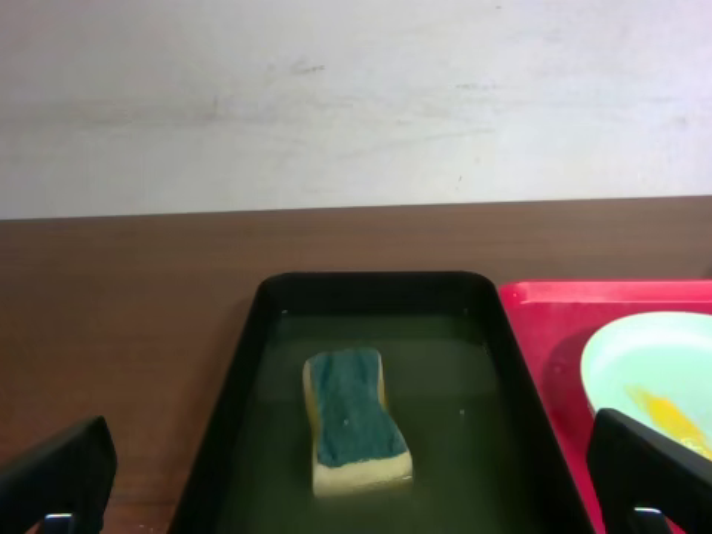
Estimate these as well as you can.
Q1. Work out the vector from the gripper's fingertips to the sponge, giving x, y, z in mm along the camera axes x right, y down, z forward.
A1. (5, 65, 163)

